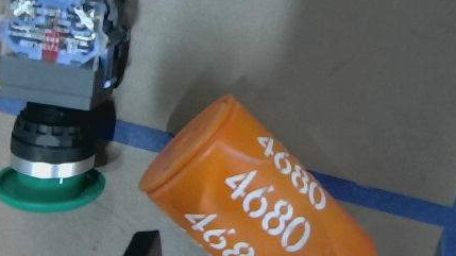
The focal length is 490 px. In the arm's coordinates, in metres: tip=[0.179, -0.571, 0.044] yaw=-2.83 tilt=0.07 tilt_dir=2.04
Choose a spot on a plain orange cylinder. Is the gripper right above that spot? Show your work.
Plain orange cylinder: pixel (225, 180)
Spot straight below the gripper: (306, 231)
Error right in the image ≈ -0.026 m
Error up in the image ≈ 0.022 m
Image right, in the arm's axes = (cos(yaw), sin(yaw)) = (cos(-2.83), sin(-2.83)) = (-0.952, -0.307)
Image up, in the arm's axes = (-sin(yaw), cos(yaw)) = (0.307, -0.952)
Move = error right * image right + error up * image up = -0.026 * (-0.952, -0.307) + 0.022 * (0.307, -0.952) = (0.032, -0.013) m
Target = tip + move = (0.179, -0.571) + (0.032, -0.013) = (0.211, -0.584) m
Length of the move = sqrt(0.032^2 + (-0.013)^2) = 0.035 m
Lined up (within 0.02 m)? 0.035 >= 0.02, so no
